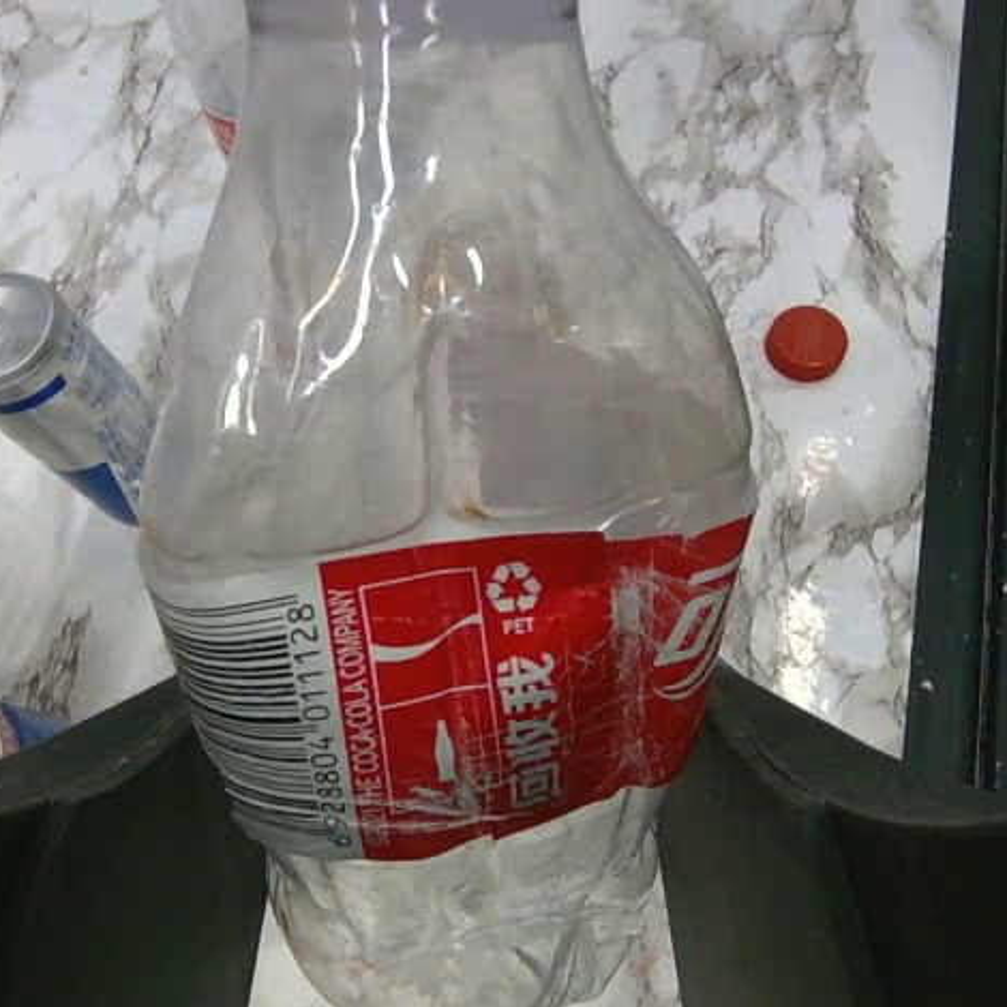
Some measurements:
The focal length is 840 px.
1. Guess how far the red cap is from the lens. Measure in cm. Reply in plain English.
The camera is 42.3 centimetres from the red cap.
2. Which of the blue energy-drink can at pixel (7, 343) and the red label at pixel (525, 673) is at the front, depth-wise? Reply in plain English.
The red label is nearer the lens.
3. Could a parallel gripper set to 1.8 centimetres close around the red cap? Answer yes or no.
no
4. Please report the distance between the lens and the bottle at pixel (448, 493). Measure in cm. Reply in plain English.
Roughly 7.1 centimetres.
